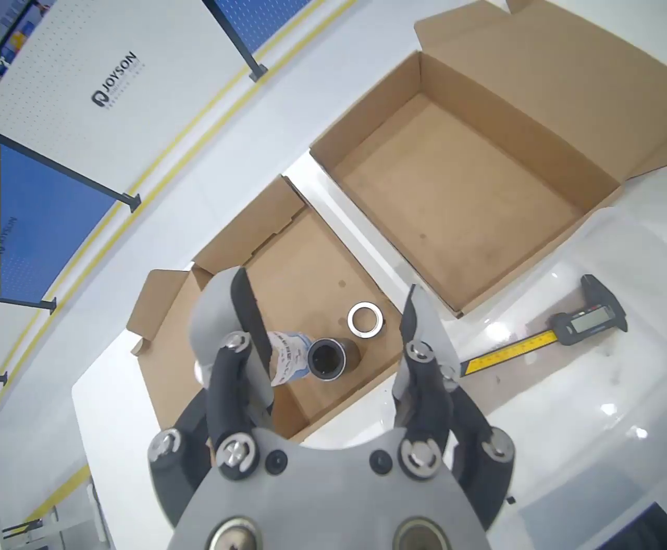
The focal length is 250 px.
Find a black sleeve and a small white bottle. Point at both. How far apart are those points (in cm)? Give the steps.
Black sleeve: pixel (328, 359), depth ≈ 30.2 cm
Small white bottle: pixel (286, 357), depth ≈ 28.2 cm
Gap across the image ≈ 4.8 cm
Depth gap = 30.2 − 28.2 = 2.0 cm
Total distance = √(gap across the image² + depth gap²) = √(4.8² + 2.0²) = 5.2 cm
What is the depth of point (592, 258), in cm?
27.4
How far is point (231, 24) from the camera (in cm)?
155.8
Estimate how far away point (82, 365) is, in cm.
195.4
